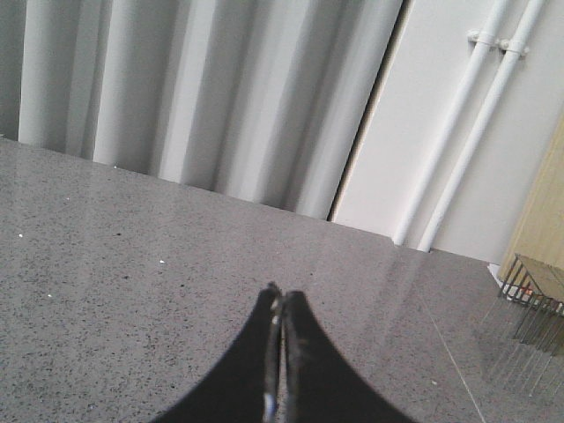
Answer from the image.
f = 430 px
Of the spot at <507, 33> and the spot at <203, 181>, the camera is closer to the spot at <507, 33>.
From the look of it, the spot at <124, 175> is 714 mm from the camera.
Measured in 3D, the distance from the spot at <203, 181> to the spot at <310, 365> is 724 mm.
Comparing how far the spot at <395, 245> and the spot at <310, 365> are from the camera, the nearer is the spot at <310, 365>.
The camera sees the spot at <330, 195> at a depth of 761 mm.
The distance between the lens and the spot at <296, 229> is 704 mm.
